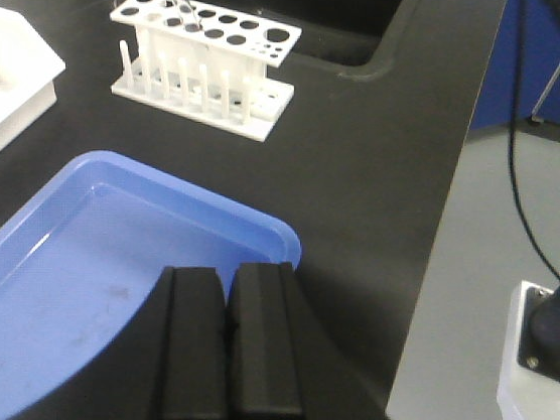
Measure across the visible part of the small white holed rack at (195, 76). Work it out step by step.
Real size: about 13.7 cm
Endpoints: (185, 116), (215, 6)
Size in pixels = sqrt((215 - 185)^2 + (116 - 6)^2) = 114 px
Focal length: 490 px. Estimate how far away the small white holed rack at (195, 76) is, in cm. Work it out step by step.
Distance from the camera = focal length * real size / size in pixels = 490 * 13.7 / 114 = 58.9 cm
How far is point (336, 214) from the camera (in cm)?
51.1
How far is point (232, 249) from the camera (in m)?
0.48
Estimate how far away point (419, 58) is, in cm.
67.7
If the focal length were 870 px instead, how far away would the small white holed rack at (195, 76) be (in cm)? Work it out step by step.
Distance from the camera = focal length * real size / size in pixels = 870 * 13.7 / 114 = 104.6 cm
